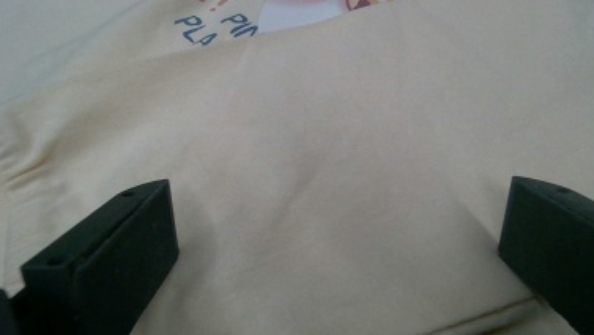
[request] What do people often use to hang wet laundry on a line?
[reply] Clothespins
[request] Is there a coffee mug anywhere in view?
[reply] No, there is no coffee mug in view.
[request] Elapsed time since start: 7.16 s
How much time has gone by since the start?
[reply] 7.16 seconds have gone by since the start.
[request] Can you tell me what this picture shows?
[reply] Two dark gripper fingers are held over a light, wrinkled piece of cloth, with some blue lettering and part of a colorful print visible at the top.
[request] For this photo, is the point located at <326, 191> or point <169, 96> closer to the camera? Answer in a sentence.
[reply] Between the point located at <326, 191> and point <169, 96>, the one more in the foreground is the point located at <326, 191>.
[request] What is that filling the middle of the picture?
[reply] It is a piece of pale cream fabric with soft wrinkles.
